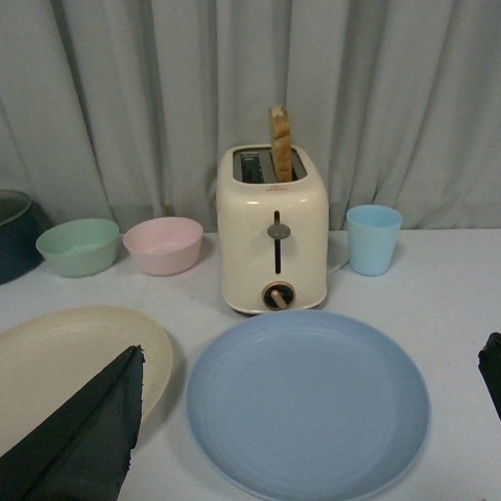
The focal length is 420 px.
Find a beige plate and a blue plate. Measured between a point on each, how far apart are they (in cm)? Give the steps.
Beige plate: pixel (31, 376), depth ~ 43.9 cm
Blue plate: pixel (310, 401), depth ~ 40.6 cm
Offset in the image plane ~ 29.3 cm
Depth offset = 43.9 - 40.6 = 3.3 cm
Straight-line distance = sqrt(offset in the image plane**2 + depth offset**2) = sqrt(29.3**2 + 3.3**2) = 29.5 cm
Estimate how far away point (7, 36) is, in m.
0.540
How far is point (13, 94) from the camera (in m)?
0.582
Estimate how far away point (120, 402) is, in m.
0.083
